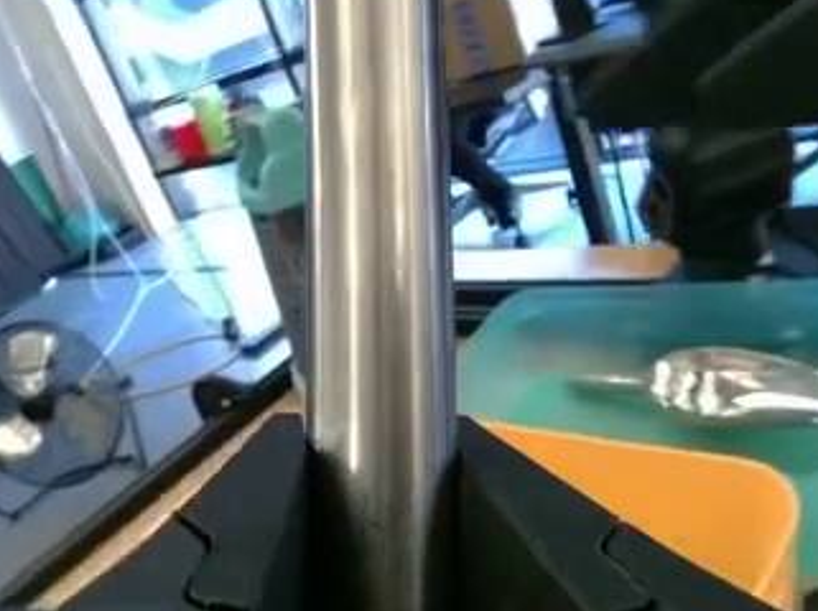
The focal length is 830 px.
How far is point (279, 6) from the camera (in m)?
4.051
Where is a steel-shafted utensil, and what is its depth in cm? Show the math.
Pixel: (378, 225)
Opposite edges: (312, 299), (452, 299)
Size in the image = 452 - 312 = 140 px
Actual size ≈ 1.5 cm
Distance = focal length · actual size / size in the image = 830 · 1.5 / 140 = 8.9 cm
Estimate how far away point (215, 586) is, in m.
0.062
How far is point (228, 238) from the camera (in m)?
4.505
